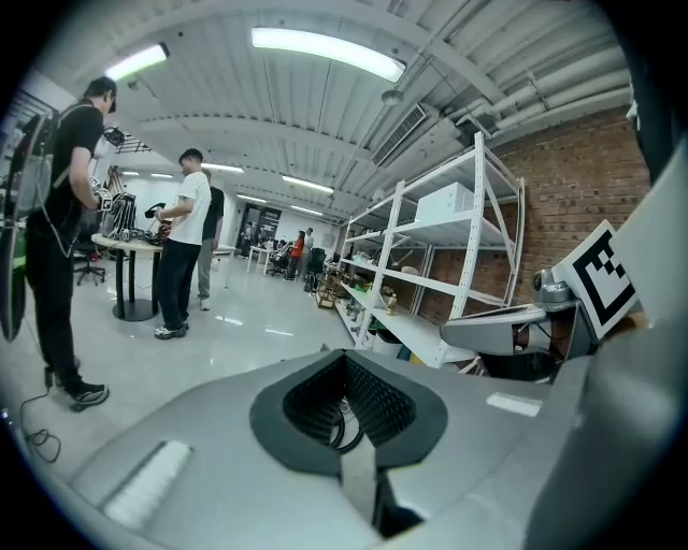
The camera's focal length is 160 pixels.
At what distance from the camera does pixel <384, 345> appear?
The depth is 124.8 centimeters.
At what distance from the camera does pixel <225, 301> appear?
The depth is 209.5 centimeters.
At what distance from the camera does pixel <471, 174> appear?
The depth is 88.7 centimeters.
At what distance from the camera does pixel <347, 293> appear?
The depth is 329.8 centimeters.
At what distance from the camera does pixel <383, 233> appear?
The depth is 173.6 centimeters.
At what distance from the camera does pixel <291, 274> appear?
The depth is 482.9 centimeters.
